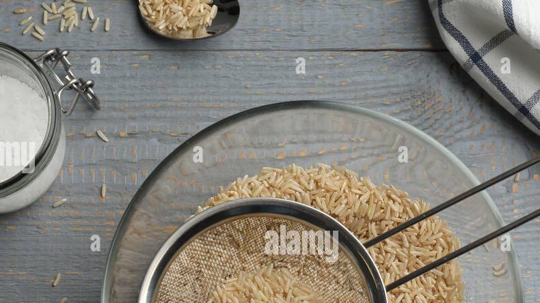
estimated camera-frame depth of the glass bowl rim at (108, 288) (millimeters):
484
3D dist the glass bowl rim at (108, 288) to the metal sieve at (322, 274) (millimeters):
114
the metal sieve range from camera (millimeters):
477
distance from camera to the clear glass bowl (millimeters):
508
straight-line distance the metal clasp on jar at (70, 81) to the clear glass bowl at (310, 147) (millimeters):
146
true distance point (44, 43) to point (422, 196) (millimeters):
244
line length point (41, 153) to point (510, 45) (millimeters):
276
